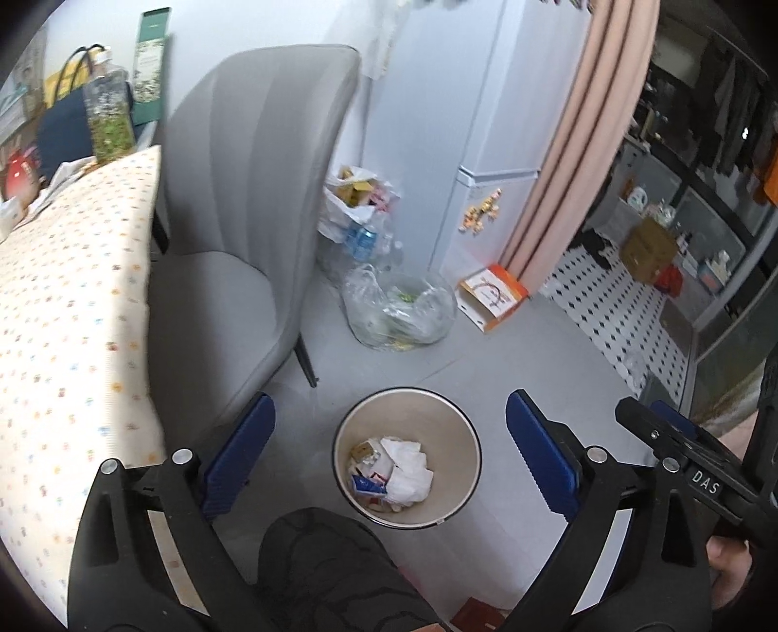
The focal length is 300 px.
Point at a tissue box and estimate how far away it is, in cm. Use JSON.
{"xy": [490, 295], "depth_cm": 115.4}
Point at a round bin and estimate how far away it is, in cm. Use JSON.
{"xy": [419, 415], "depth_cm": 56.3}
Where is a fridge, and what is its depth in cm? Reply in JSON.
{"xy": [468, 101], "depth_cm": 63.2}
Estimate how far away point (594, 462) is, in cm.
6.1
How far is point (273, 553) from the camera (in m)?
0.247
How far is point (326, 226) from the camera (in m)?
1.010
